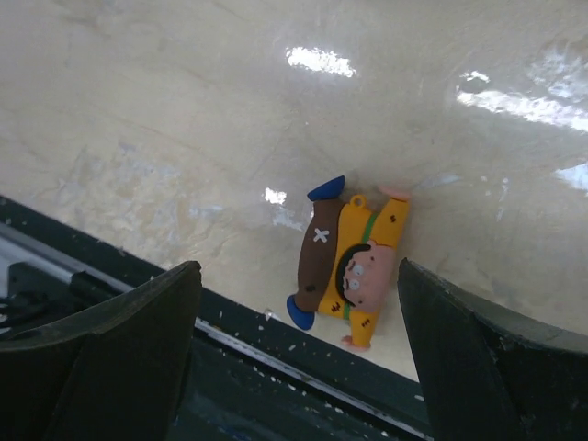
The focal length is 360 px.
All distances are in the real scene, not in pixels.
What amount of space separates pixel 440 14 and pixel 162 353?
0.197 meters

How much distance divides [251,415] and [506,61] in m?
0.274

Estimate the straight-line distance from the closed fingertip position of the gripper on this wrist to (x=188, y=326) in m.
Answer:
0.047

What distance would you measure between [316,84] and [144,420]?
183 millimetres

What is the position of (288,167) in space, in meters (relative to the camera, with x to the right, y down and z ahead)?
(-0.008, -0.036, 0.224)

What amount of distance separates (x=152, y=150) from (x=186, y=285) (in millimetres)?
163

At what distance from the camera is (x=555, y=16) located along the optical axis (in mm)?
164

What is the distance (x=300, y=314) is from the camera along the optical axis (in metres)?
0.215

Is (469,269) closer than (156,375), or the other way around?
(156,375)

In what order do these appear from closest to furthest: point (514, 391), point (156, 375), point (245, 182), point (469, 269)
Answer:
point (514, 391) < point (156, 375) < point (469, 269) < point (245, 182)

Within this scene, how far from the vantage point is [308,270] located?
0.661ft

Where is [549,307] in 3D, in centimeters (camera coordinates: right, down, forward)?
(12.9, 4.2, 18.6)

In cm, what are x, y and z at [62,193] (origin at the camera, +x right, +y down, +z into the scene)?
(-20.1, -2.8, 30.1)

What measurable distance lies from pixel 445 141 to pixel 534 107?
0.042 metres

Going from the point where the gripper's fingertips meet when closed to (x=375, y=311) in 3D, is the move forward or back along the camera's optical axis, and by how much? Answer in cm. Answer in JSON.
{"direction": "forward", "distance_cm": 4.6}

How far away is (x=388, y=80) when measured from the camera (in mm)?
194

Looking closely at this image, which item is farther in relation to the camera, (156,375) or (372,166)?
(372,166)

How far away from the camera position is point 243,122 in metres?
0.230

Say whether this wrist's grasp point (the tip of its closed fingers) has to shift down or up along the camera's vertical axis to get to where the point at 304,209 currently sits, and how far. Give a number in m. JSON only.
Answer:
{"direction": "up", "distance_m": 0.028}

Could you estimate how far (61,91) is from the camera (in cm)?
28.1

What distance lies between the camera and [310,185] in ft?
0.725

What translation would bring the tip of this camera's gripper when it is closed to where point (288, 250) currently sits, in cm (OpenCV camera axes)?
(-0.7, -0.2, 8.5)

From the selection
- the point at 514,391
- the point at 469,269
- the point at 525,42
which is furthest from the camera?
the point at 469,269

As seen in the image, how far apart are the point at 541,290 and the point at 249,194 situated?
6.92 inches

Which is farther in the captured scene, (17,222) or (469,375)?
(17,222)

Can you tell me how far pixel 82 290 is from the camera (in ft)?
0.993

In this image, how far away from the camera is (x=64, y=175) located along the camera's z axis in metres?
0.296
